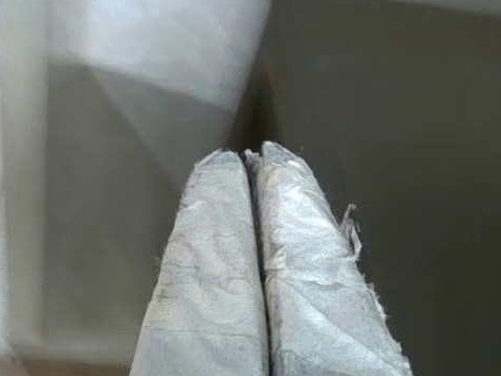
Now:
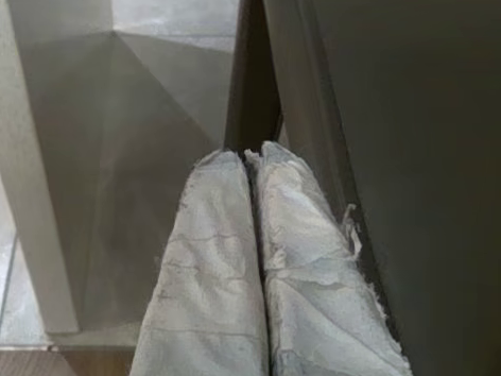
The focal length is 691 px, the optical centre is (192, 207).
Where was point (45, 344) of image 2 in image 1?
[7, 354]
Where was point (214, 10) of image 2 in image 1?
[182, 56]
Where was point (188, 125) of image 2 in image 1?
[150, 160]
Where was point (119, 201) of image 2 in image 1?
[83, 225]
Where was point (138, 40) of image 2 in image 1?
[109, 77]
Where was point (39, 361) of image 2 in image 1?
[1, 369]
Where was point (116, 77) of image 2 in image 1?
[86, 107]
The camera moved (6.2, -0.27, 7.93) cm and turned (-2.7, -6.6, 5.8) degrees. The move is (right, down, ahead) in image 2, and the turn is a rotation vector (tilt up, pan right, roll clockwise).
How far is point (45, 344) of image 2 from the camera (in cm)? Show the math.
Match in image 1: (7, 354)
Lens distortion: small
Corrected for the turn = (7, 354) rotated by (2.7, 6.6, -5.8) degrees = (105, 331)
Disparity in x = 105 - 45 = 60 px
Pixels from centre = 105 - 192 = -87 px
Depth = (focal length * move right - pixels from centre * move ahead) / disparity = (691 * 6.2 - (-87) * 7.93) / 60 = (4284.2 - (-689.91)) / 60 = 4974.11 / 60 = 82.9 cm
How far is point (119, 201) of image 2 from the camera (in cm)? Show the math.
Match in image 1: (83, 225)
Lens distortion: small
Corrected for the turn = (83, 225) rotated by (2.7, 6.6, -5.8) degrees = (164, 199)
Disparity in x = 164 - 119 = 45 px
Pixels from centre = 164 - 192 = -28 px
Depth = (focal length * move right - pixels from centre * move ahead) / disparity = (691 * 6.2 - (-28) * 7.93) / 45 = (4284.2 - (-222.04)) / 45 = 4506.24 / 45 = 100.1 cm
